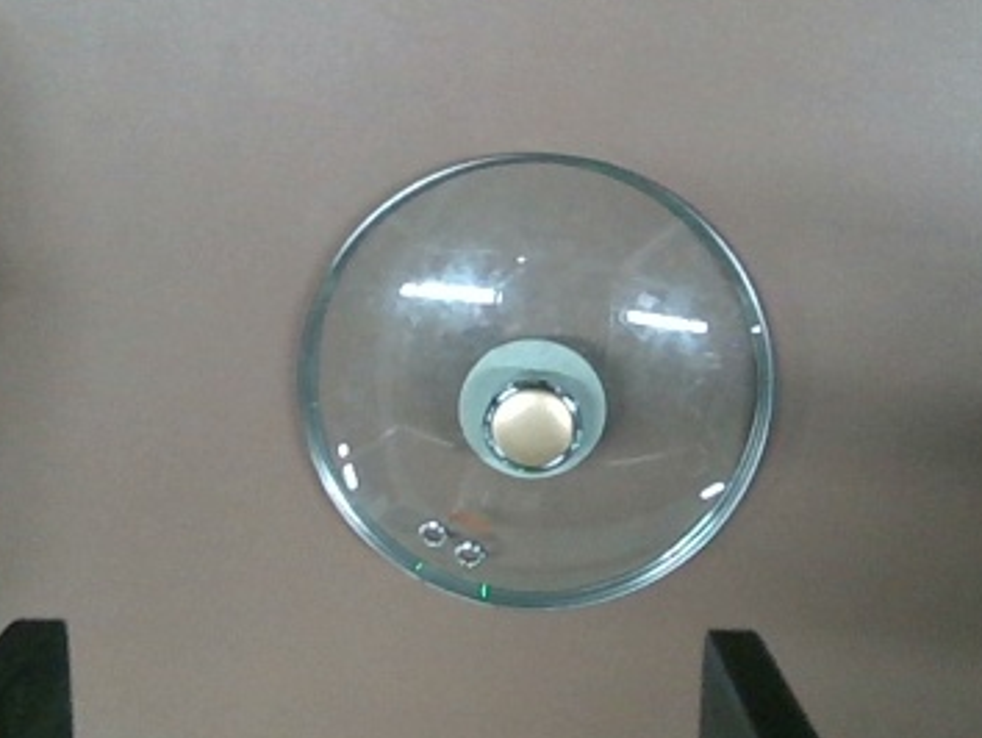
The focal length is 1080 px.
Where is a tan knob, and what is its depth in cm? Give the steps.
Pixel: (531, 420)
Edges: (489, 428), (575, 428)
Span in the image = 575 − 489 = 86 px
True span ≈ 3.9 cm
Distance from the camera = focal length × true span / span in the image = 1080 × 3.9 / 86 = 49.0 cm
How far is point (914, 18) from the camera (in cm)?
51.2
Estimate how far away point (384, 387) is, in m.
0.558
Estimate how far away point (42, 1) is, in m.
0.535
